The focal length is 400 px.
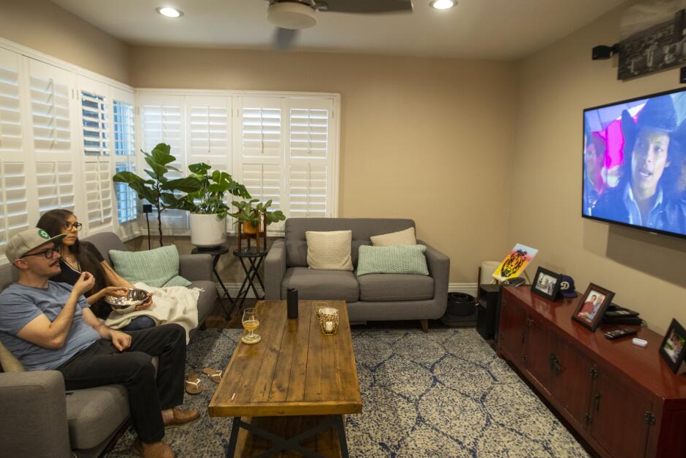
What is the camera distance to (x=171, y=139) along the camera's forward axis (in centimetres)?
420

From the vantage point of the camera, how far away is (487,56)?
4.02 metres

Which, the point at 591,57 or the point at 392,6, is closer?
the point at 392,6

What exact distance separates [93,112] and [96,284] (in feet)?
5.29

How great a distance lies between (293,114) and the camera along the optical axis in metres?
4.16

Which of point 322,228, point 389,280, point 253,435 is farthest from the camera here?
point 322,228

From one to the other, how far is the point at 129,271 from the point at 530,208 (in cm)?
365

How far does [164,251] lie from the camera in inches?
130

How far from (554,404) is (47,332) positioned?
269 centimetres

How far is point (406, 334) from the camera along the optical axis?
140 inches

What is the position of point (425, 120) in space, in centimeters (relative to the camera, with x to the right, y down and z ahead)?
(90, -119, 424)

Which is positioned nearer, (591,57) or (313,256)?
(591,57)

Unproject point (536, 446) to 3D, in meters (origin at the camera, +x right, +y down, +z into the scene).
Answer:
(1.05, 1.17, 2.15)

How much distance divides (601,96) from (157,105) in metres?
4.06

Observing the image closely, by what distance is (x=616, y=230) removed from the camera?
2736mm

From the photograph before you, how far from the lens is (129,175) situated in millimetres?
3626

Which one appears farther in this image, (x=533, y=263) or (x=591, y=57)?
(x=533, y=263)

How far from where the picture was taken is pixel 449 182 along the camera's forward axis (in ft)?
14.3

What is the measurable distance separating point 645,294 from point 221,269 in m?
3.79

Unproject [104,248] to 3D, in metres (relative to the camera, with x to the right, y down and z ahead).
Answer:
(-1.83, 0.14, 3.13)

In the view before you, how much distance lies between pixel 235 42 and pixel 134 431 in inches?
130

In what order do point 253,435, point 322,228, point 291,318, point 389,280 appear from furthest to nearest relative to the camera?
1. point 322,228
2. point 389,280
3. point 291,318
4. point 253,435

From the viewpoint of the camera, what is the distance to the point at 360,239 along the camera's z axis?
4.15 metres
